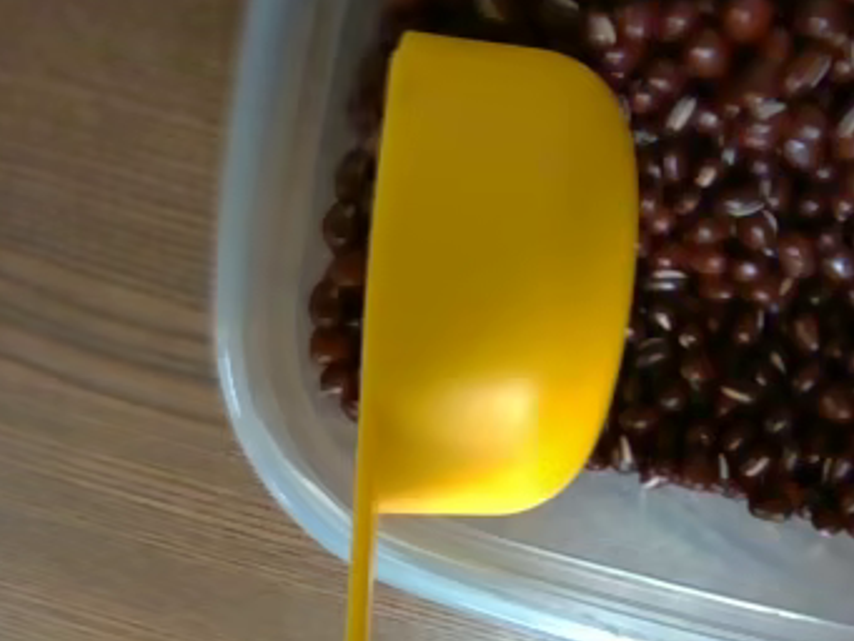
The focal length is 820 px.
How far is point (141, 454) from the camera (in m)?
0.21
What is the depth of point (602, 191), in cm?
10.3
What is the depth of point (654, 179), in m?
0.13
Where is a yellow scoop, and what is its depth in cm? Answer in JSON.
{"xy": [504, 199], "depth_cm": 9.9}
